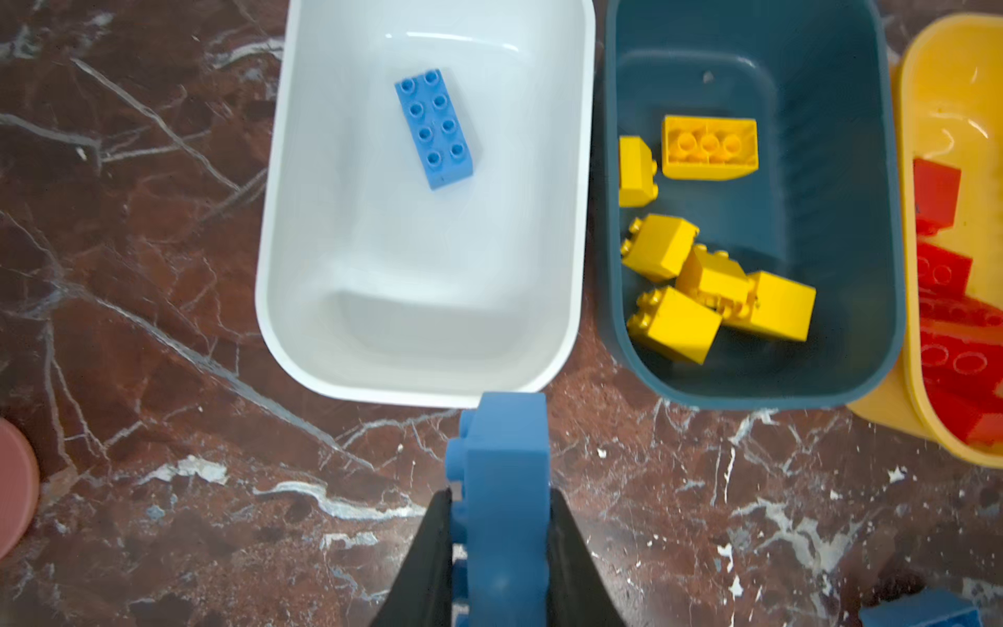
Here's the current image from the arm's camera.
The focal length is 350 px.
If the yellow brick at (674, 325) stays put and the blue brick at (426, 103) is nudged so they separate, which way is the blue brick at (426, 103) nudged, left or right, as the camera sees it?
left
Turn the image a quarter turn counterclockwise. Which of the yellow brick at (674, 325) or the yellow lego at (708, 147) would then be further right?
the yellow brick
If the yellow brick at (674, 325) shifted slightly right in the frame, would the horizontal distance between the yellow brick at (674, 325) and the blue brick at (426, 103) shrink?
no
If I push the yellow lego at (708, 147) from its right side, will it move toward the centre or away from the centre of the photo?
toward the centre
